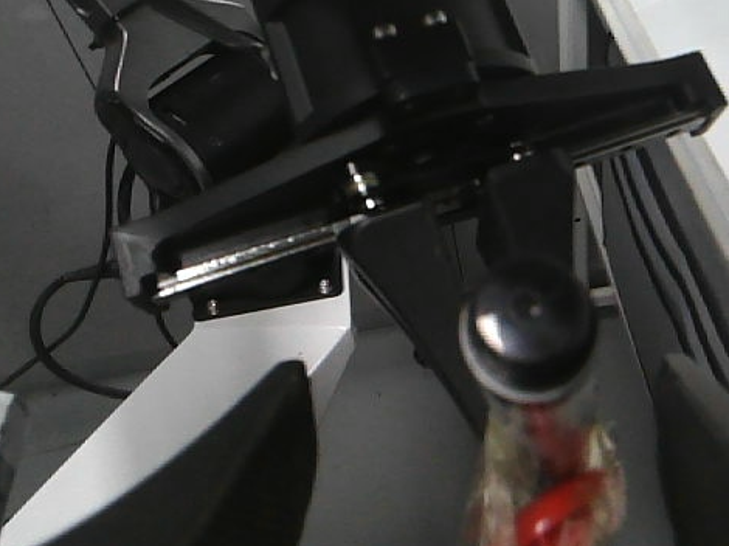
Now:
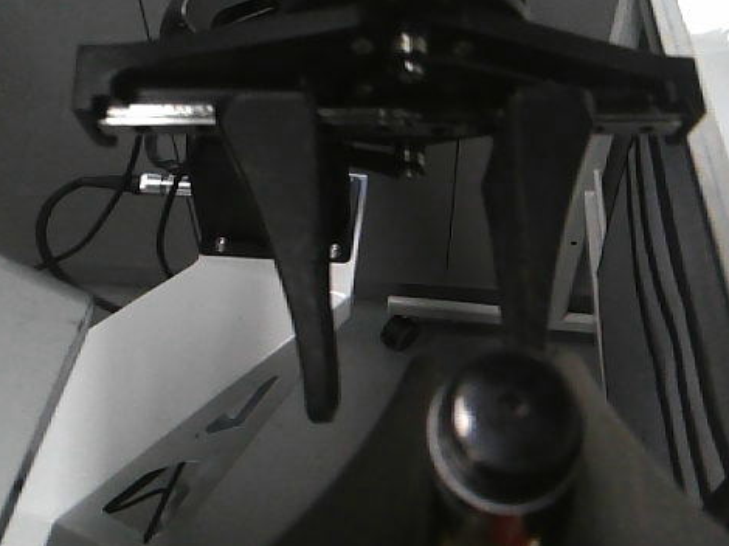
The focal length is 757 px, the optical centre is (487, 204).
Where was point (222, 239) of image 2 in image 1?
[213, 302]
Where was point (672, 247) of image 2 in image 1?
[660, 201]
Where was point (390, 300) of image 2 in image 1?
hidden
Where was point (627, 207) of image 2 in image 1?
[612, 172]
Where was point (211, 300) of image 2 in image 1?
[214, 364]
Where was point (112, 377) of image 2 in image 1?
[136, 463]
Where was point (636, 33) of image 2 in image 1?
out of view
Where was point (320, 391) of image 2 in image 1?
moved
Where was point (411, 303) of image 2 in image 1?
hidden
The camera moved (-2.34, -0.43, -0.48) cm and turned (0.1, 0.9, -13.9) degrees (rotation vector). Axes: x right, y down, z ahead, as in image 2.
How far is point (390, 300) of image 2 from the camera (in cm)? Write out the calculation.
Same point in image 1: hidden, so can't triangulate
Depth by eye ≈ 133.3 cm
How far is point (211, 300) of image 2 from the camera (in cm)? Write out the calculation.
Same point in image 1: (214, 364)
Lens distortion: small
Without the rotation = (214, 364) rotated by (-0.1, -0.9, 13.9) degrees = (170, 294)
Disparity in x = 170 - 211 = -41 px
Pixels from centre = 170 - 487 = -317 px
Depth = (focal length * move right - pixels from centre * move ahead) / disparity = (757 * (-2.34) - (-317) * (-0.48)) / (-41) = (-1771.38 - 152.16) / (-41) = -1923.54 / (-41) = 46.9 cm
